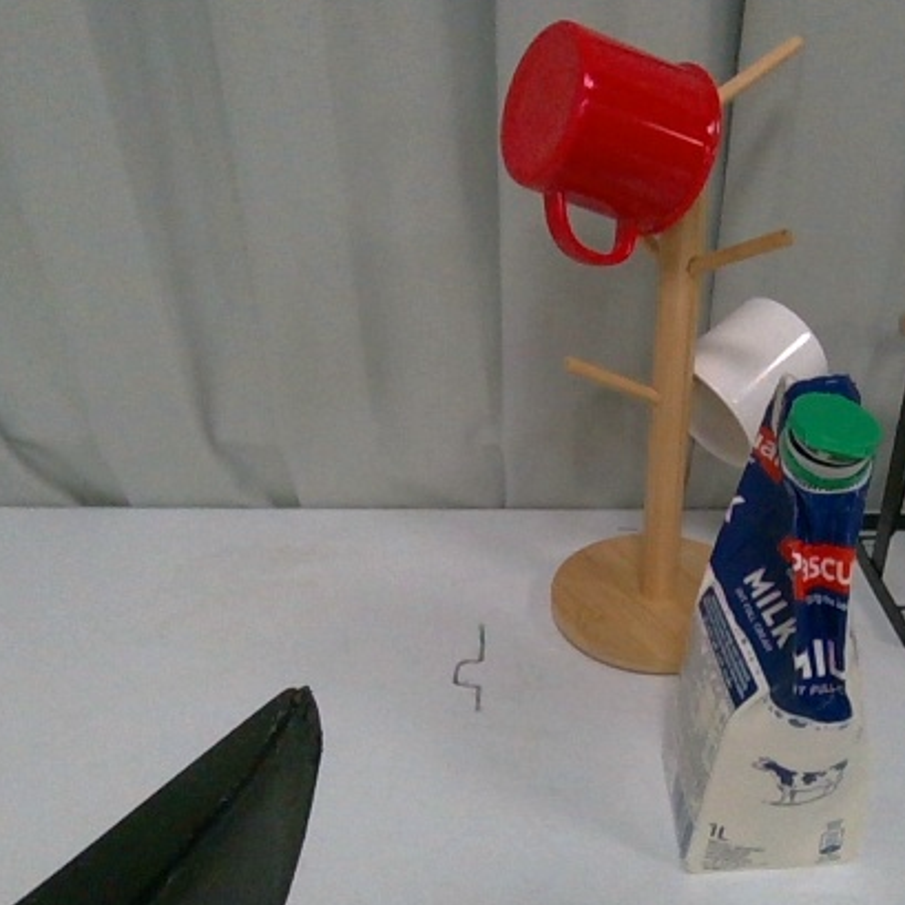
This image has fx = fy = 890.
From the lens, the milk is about 31.3cm away.
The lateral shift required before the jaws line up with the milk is 5.8cm right.
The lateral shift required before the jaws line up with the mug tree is 3.2cm right.
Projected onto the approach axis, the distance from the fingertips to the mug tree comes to 34.3cm.
